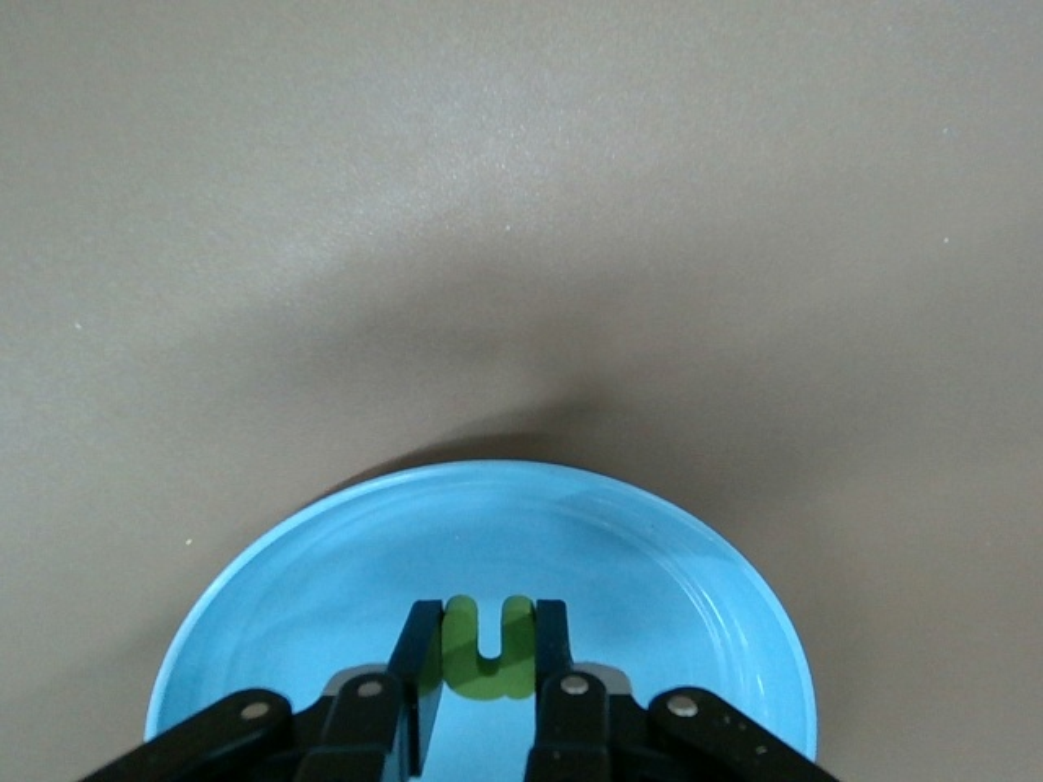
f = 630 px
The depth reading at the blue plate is 19 centimeters.
